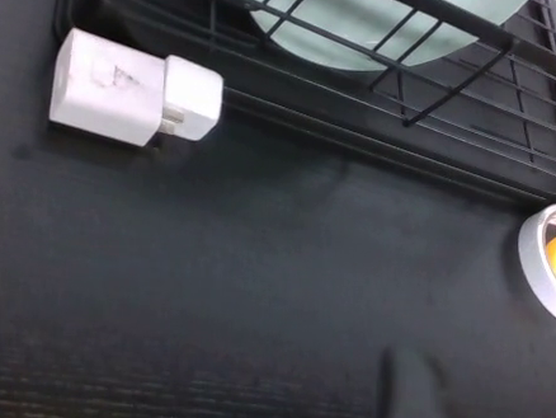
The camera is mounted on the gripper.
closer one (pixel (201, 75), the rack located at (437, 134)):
Pixel (201, 75).
